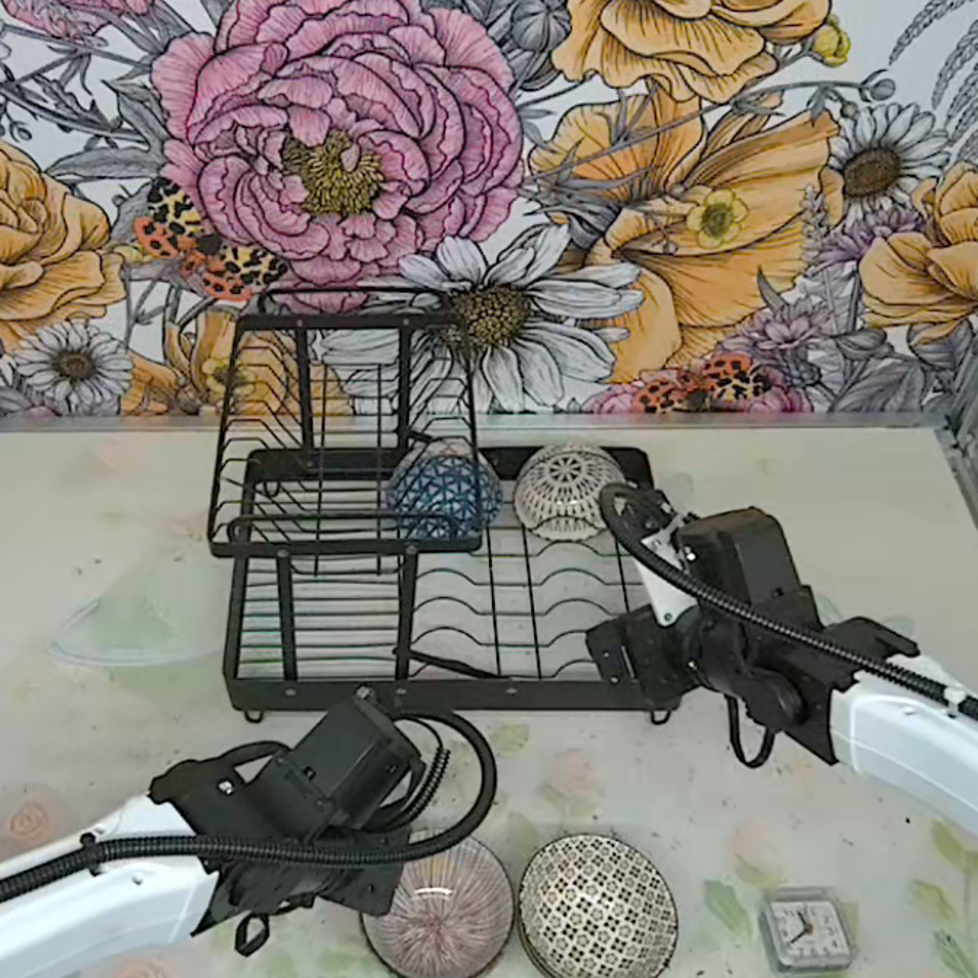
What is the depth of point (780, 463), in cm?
121.7
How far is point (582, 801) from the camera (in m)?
0.96
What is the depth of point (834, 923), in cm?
86.4
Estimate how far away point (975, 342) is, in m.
1.21
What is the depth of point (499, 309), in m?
1.17
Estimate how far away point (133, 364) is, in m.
1.23
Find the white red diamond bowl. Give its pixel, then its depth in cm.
(559, 485), 113.2 cm
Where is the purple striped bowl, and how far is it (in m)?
(447, 924), 0.854 m
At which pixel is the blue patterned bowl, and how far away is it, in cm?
(444, 489), 113.2 cm
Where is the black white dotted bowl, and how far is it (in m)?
(598, 916), 0.857 m
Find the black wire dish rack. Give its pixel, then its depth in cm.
(427, 566), 109.0 cm
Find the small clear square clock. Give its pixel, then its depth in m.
(806, 929), 0.858 m
